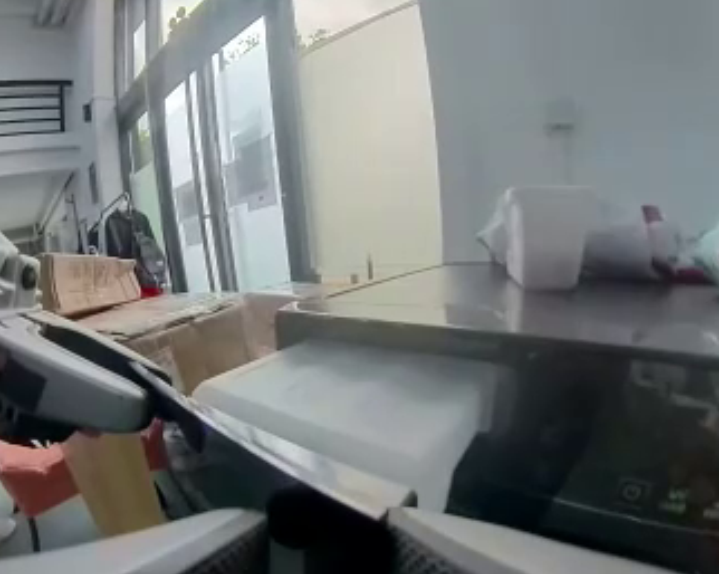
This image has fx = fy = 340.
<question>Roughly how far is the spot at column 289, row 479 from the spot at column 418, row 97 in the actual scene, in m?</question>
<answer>1.599</answer>
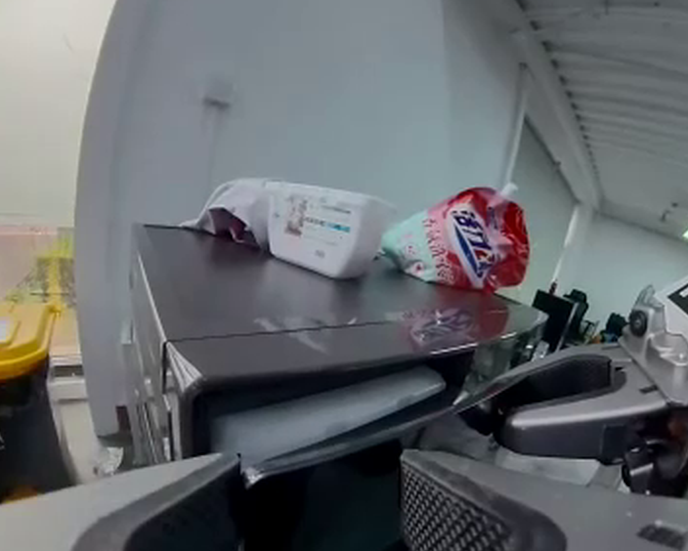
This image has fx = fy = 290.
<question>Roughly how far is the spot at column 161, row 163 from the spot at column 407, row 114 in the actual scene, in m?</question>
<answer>1.102</answer>
